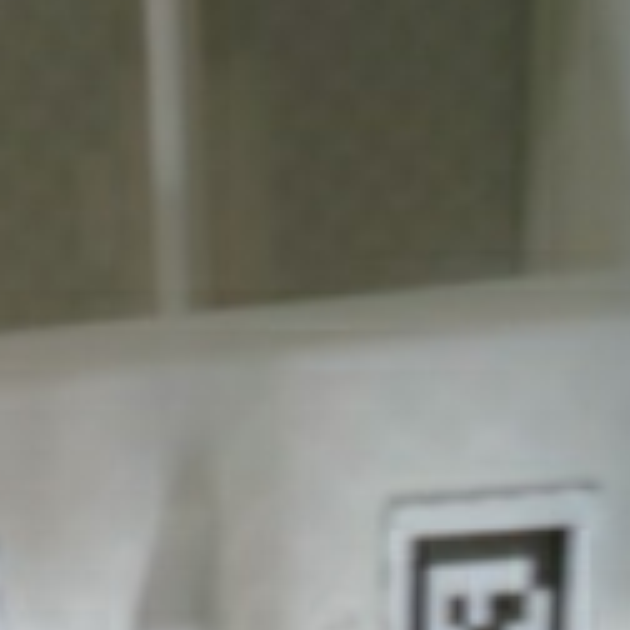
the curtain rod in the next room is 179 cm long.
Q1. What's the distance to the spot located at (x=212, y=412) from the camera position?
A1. ~9.2 centimeters

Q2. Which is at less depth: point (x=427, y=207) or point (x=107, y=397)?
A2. point (x=107, y=397)

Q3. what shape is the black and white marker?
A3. it looks square, though its lower part is cut off by the edge of the photo.

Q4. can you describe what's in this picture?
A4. it's a blurry close-up of a pale surface with part of a black and white tag at the lower right, and darker brownish-grey panels split by a light vertical strip above.

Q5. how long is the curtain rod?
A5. the curtain rod is 179 cm long.

